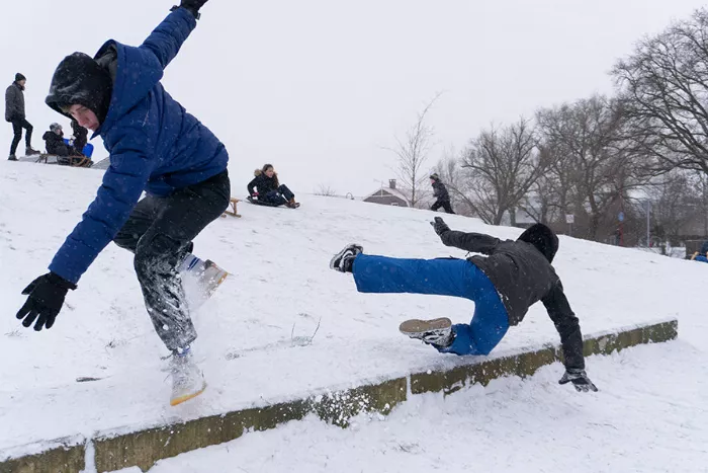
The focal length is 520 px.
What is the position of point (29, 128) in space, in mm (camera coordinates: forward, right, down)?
(12445, -7830, -2614)

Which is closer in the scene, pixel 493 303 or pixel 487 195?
pixel 493 303

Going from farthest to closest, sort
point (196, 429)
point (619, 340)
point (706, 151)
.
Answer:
point (706, 151)
point (619, 340)
point (196, 429)

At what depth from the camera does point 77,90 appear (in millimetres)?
2336

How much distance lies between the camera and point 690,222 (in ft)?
168

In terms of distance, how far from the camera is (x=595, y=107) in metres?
46.2

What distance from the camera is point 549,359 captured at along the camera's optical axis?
4.21 meters

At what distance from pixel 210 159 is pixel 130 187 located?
710mm

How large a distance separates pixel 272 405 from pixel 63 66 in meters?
1.93

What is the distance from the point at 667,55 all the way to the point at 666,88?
191 cm

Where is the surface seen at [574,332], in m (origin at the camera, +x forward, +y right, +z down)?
(3.81, 1.64, 0.71)

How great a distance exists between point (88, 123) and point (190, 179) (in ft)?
2.03

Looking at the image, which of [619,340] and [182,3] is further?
[619,340]

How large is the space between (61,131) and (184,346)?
1265cm

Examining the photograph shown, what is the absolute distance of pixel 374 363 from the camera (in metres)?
3.42

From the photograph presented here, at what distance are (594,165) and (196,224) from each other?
44.0 m

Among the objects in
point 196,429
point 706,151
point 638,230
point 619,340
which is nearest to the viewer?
point 196,429

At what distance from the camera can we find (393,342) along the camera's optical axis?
4.02m

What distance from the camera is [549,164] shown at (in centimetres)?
4394

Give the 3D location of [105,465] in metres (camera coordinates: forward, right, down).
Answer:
(2.21, -1.07, 0.98)

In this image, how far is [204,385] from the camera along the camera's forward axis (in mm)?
2711

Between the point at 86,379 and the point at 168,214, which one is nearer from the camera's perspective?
the point at 168,214

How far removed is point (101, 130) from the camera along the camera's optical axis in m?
2.43
